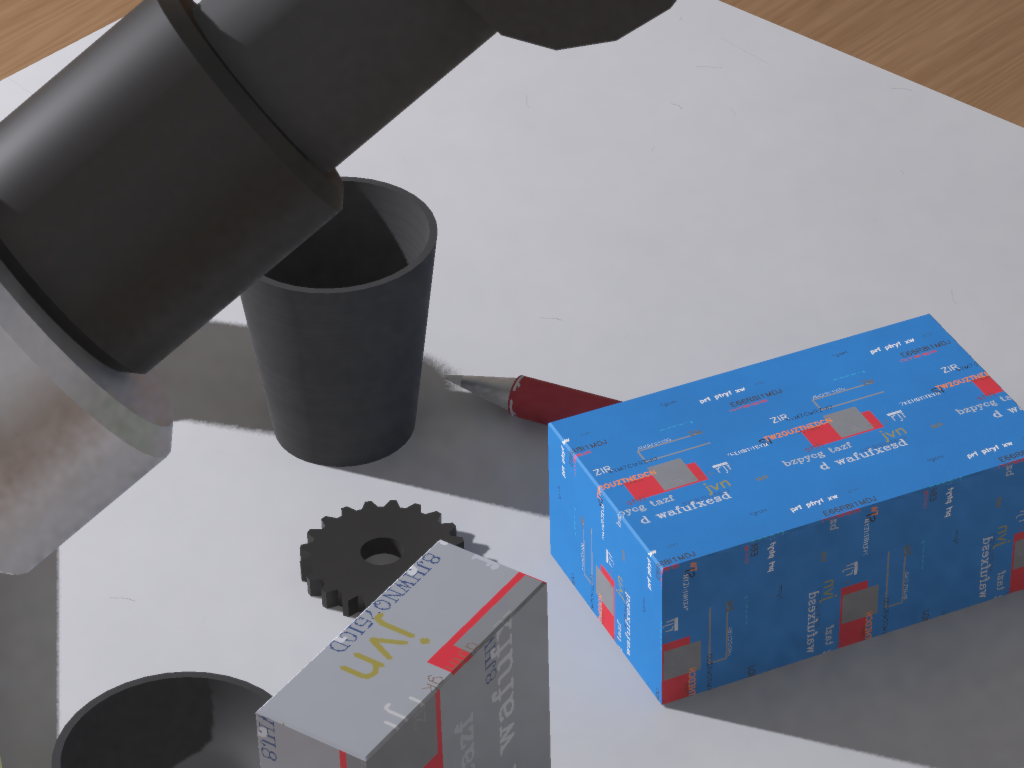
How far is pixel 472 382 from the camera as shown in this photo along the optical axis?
1.344 metres

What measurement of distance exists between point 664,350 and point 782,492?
0.615 feet

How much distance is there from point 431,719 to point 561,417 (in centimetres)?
38.5

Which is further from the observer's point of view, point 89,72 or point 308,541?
point 308,541

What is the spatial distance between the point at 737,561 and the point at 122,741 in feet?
0.727

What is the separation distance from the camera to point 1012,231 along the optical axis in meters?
1.441

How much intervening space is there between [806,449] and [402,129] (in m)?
0.362

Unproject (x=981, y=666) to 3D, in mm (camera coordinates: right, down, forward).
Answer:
(167, 101, 1217)

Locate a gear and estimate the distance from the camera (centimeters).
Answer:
(362, 539), 127.1 centimeters

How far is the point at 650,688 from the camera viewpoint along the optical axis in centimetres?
121.0

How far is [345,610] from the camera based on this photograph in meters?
1.246

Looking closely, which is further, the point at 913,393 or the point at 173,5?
the point at 913,393

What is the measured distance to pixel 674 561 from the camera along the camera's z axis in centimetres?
117.1

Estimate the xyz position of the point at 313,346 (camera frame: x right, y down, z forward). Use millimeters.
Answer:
(-74, -14, 1277)

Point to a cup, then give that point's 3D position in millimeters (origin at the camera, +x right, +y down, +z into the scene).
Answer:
[348,336], at (-61, -18, 1273)

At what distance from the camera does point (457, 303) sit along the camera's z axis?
1407 millimetres

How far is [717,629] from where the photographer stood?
1.194 metres

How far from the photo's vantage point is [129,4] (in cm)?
322.3

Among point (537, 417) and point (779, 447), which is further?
point (537, 417)
